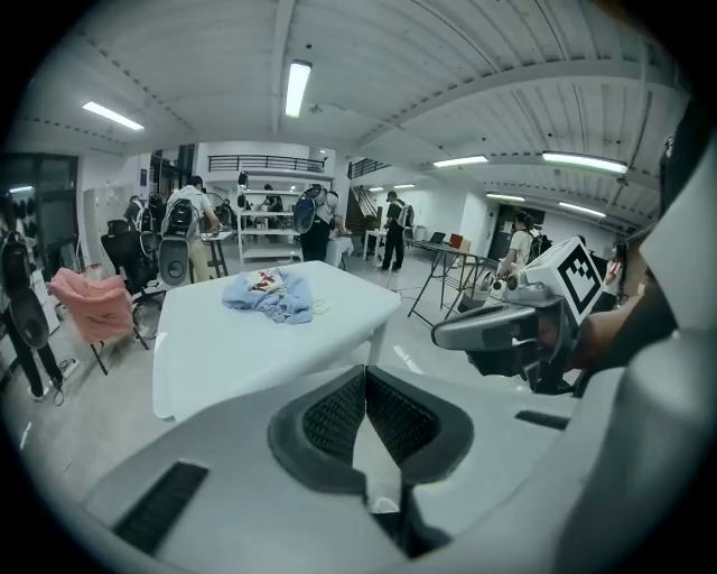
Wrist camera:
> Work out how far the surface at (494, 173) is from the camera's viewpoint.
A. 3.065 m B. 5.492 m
A
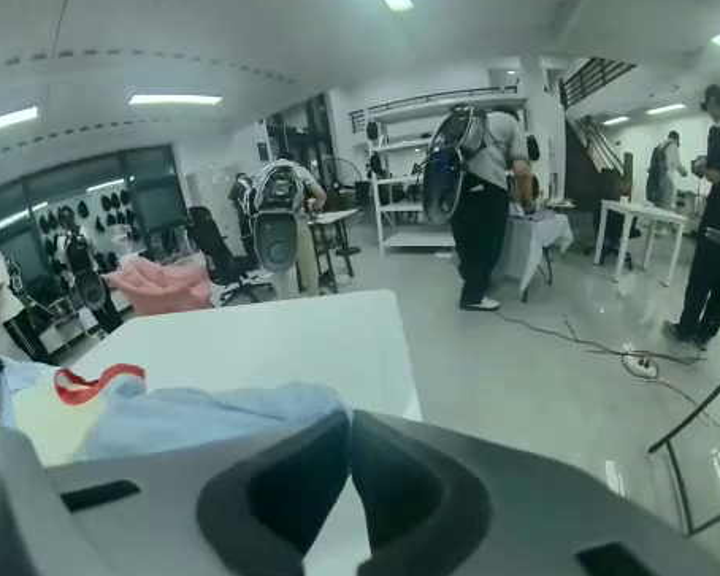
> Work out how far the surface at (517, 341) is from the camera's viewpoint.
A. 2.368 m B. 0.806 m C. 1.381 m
C
